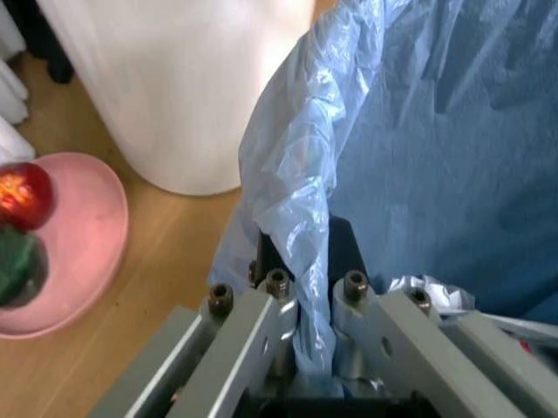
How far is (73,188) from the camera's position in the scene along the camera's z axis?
0.428m

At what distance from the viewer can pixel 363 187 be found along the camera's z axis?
22.2 cm

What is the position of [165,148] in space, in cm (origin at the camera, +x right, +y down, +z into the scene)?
(-15.0, -6.3, 37.7)

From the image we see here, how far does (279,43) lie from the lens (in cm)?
30.8

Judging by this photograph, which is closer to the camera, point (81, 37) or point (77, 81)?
point (81, 37)

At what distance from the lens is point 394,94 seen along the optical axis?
18.6 cm

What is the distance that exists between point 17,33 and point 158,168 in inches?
14.23

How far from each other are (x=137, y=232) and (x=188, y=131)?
167mm

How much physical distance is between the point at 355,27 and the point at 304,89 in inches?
1.48

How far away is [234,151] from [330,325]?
1.061 feet

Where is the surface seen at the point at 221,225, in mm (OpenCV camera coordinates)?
(-88, 18, 452)

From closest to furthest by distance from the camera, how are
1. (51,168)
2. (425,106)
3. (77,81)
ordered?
(425,106) → (51,168) → (77,81)

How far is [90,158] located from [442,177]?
469 millimetres

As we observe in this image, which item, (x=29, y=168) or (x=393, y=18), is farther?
(x=29, y=168)

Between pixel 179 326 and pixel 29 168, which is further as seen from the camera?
pixel 29 168

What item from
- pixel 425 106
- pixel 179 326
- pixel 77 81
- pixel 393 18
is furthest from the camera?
pixel 77 81

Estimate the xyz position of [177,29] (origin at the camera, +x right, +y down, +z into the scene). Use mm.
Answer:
(-90, -124, 254)

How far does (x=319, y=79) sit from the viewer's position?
11.2 cm

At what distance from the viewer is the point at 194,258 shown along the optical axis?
1.407ft

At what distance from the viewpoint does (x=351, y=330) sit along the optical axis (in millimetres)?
93

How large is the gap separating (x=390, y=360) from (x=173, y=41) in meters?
0.271

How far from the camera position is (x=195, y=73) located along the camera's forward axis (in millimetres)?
290

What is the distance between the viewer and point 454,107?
0.617ft
